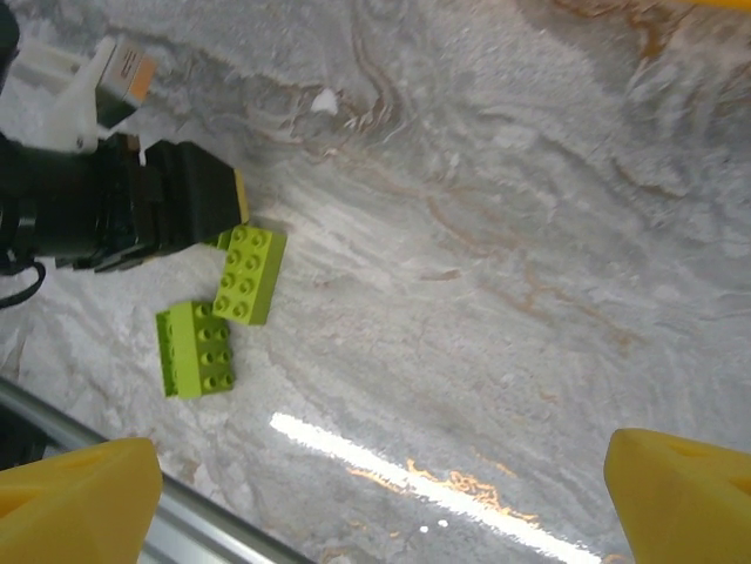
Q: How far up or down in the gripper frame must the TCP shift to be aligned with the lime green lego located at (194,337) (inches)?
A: down: 3.5
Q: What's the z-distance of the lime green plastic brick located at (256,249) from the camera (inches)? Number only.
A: 12.0
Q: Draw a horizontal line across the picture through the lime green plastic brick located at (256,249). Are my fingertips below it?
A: yes
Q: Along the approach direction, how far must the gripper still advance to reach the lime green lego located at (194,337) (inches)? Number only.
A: 7.4
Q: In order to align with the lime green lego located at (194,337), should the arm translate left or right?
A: left
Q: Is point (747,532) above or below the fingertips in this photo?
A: below
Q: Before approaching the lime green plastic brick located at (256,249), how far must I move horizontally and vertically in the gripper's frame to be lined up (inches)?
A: left: 3.2, down: 1.5
